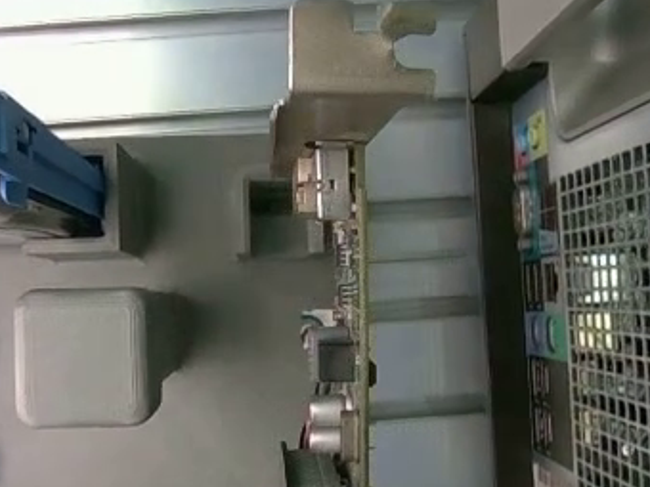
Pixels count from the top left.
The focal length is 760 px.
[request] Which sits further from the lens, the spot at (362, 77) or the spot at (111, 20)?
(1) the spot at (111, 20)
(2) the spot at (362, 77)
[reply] 1
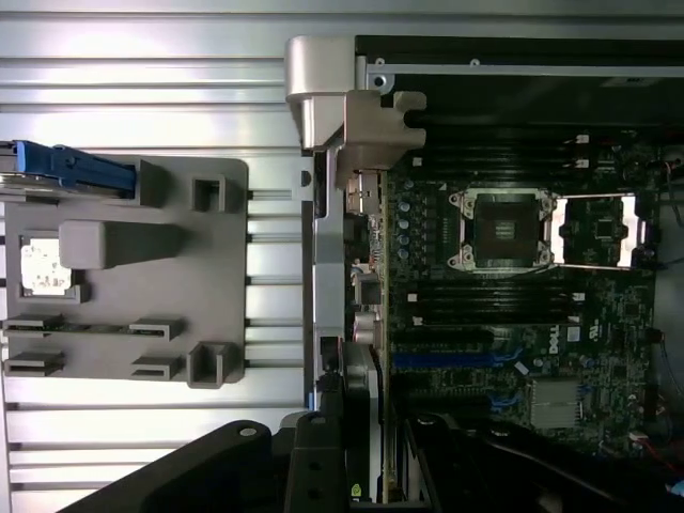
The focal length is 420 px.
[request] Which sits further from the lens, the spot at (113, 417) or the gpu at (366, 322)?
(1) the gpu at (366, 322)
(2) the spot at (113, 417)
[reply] 2
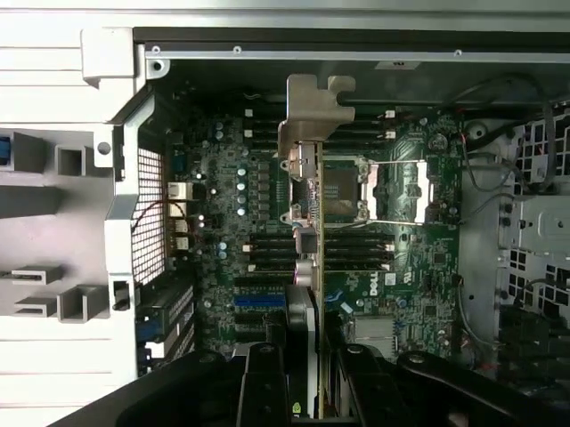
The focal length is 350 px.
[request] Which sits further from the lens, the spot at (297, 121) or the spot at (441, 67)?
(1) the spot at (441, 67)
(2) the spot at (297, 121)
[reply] 1
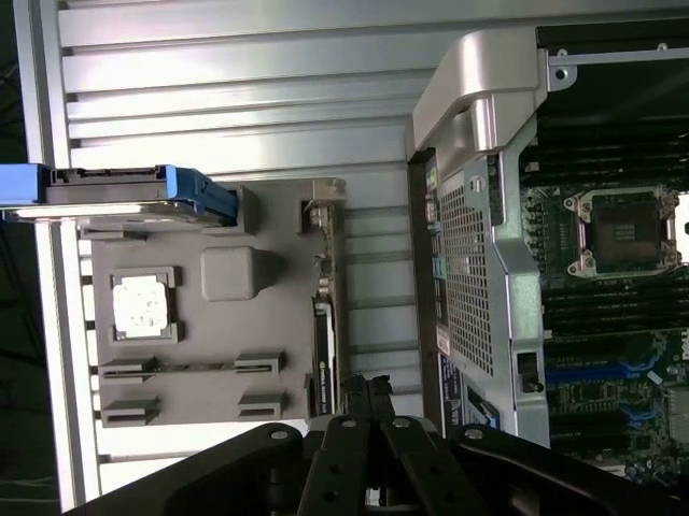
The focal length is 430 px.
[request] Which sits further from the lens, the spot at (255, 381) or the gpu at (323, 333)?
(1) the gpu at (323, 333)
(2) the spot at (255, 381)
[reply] 2
